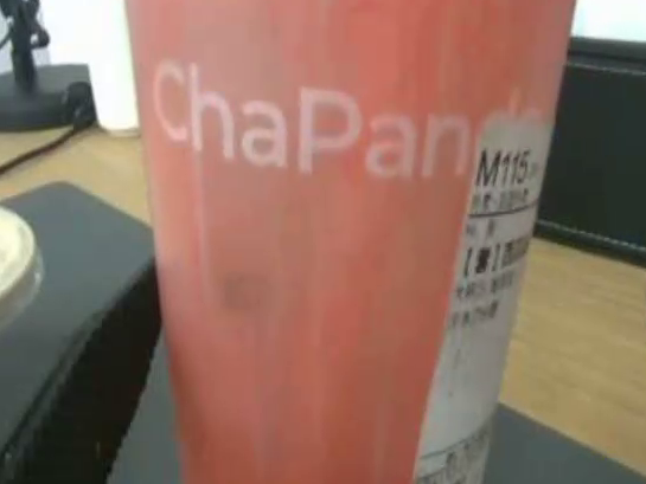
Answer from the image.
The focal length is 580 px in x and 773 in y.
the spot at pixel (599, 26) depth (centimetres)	38.4
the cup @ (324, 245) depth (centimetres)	8.0
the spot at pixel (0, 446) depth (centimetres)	7.5
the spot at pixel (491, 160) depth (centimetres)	8.0
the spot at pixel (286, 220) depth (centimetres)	7.9
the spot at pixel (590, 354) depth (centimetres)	28.0
